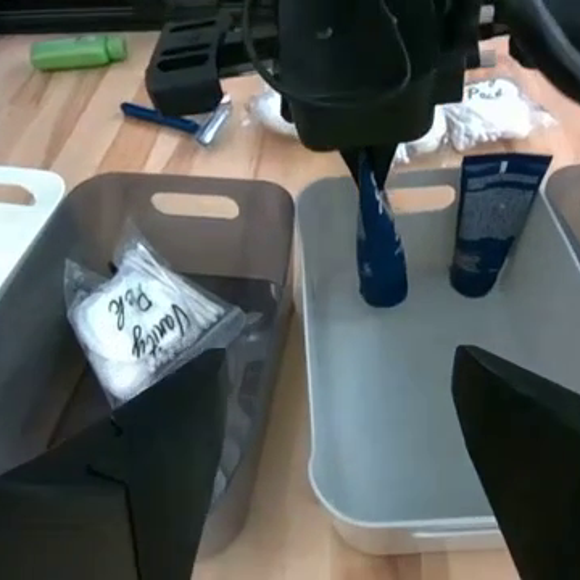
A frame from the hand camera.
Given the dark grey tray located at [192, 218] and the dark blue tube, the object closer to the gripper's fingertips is the dark blue tube.
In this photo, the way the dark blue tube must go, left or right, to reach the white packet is left.
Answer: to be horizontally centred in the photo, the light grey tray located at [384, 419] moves left.
